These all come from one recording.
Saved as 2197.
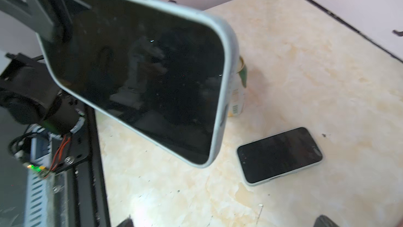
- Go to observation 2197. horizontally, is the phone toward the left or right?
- right
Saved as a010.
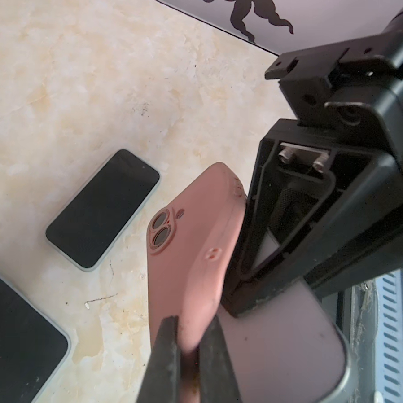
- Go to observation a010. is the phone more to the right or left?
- left
